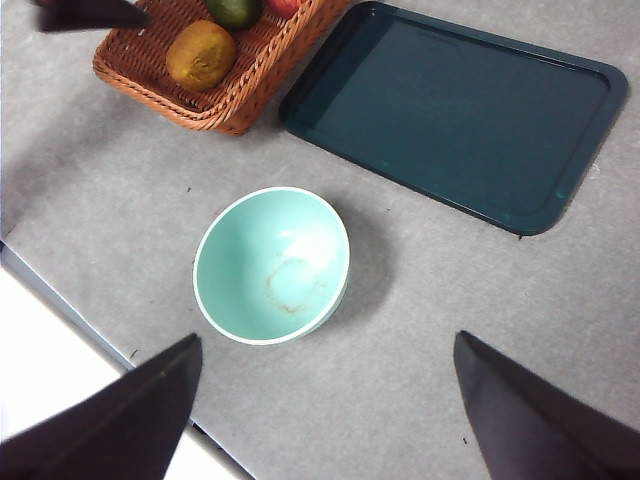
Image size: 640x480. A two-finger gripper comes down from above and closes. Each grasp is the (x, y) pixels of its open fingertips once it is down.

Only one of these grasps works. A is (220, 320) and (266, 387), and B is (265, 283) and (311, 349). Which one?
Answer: B

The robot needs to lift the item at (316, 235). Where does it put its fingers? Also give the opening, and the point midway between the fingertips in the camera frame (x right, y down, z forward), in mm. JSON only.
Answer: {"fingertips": [[223, 341], [299, 254]], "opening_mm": 86, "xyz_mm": [-50, 44, 343]}

